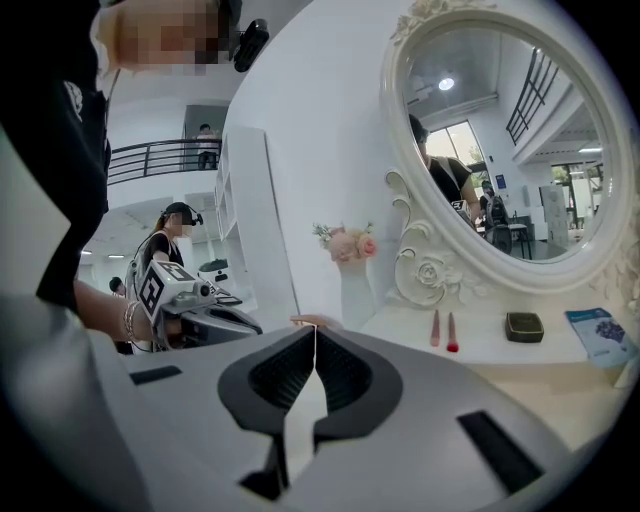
Range to pixel x=421, y=286? Measure in cm.
Answer: 29.5 centimetres
Range to pixel x=253, y=267? Measure in cm.
Answer: 80.7 centimetres
Range to pixel x=353, y=328? Measure in cm.
Answer: 36.5 centimetres
